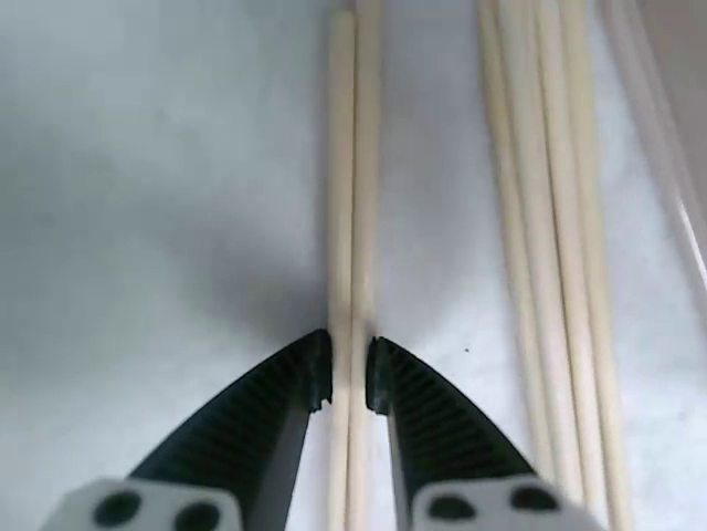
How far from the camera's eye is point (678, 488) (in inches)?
6.52

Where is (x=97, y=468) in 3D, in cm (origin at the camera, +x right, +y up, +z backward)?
(-8.2, -6.2, -15.4)

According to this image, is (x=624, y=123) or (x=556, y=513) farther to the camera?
(x=624, y=123)

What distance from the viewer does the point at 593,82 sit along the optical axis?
13.0 centimetres

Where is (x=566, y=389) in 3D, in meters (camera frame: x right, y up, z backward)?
(0.060, -0.037, -0.150)

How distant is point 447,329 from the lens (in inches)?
5.90

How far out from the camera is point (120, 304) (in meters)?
0.139

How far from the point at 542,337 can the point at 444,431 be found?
0.065m

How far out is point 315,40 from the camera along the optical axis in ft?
0.418

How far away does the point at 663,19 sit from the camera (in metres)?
0.124

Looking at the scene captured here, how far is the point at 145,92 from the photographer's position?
12.6cm

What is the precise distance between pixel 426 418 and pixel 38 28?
0.128 metres

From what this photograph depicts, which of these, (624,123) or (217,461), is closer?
(217,461)

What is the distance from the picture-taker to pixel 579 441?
156 mm

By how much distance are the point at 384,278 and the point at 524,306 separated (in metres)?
0.042

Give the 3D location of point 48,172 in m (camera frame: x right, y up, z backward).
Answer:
(-0.081, 0.024, -0.128)

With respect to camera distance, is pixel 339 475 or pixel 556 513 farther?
pixel 339 475

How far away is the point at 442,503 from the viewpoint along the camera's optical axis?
2.98 inches

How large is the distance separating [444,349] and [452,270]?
0.025 metres

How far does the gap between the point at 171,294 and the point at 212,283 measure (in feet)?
0.038

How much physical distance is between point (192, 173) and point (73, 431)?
0.086 meters
